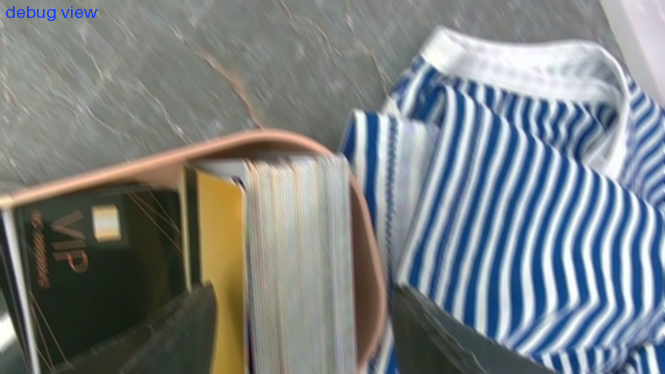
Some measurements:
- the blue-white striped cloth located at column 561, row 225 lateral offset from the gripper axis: right: 0.11 m
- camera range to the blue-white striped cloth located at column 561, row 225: 0.22 m
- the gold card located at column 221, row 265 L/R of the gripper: left
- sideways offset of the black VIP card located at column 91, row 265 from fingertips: left: 0.07 m
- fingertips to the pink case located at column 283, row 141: 0.05 m
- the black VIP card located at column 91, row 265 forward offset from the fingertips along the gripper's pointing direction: 0.02 m
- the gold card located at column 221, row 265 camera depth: 0.16 m
